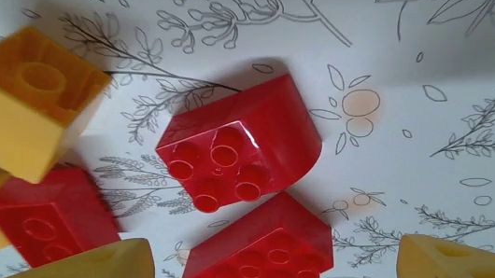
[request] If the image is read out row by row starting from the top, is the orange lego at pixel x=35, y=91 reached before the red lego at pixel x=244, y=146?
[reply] yes
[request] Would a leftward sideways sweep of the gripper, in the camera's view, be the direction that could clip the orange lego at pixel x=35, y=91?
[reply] yes
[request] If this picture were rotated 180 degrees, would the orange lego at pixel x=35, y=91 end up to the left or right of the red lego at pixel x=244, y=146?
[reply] right
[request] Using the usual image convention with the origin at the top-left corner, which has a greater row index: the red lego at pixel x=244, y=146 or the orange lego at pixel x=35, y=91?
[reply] the red lego
